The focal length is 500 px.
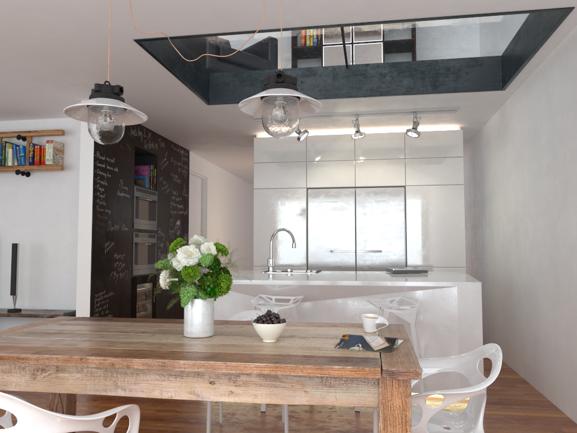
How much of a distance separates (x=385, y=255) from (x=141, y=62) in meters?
3.32

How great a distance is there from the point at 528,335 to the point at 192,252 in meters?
3.25

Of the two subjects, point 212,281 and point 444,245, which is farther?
point 444,245

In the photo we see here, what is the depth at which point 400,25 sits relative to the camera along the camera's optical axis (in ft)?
12.5

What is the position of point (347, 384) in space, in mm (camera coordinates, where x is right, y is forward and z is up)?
(199, 1672, -563)

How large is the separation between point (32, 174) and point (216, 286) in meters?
4.09

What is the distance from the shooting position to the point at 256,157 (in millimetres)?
5955

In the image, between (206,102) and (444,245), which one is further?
(444,245)

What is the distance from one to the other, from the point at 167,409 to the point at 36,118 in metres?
3.55

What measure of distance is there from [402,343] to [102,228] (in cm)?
356

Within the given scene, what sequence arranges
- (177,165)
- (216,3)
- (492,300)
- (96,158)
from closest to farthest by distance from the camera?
1. (216,3)
2. (96,158)
3. (492,300)
4. (177,165)

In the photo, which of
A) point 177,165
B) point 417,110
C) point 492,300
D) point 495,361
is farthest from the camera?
point 177,165

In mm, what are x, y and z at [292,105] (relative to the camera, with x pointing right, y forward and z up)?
(16, 2156, 480)

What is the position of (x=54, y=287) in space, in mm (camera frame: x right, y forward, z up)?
(-2439, 5219, -744)

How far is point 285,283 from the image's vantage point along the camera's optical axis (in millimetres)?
3871

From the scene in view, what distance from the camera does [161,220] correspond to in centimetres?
613

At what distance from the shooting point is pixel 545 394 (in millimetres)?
3755

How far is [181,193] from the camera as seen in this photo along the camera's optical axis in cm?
677

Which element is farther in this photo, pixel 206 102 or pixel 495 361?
pixel 206 102

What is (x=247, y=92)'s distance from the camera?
4.75 meters

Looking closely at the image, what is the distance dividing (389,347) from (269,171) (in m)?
4.20

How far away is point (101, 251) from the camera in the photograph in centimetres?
474

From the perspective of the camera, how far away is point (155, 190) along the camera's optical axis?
5.97 meters
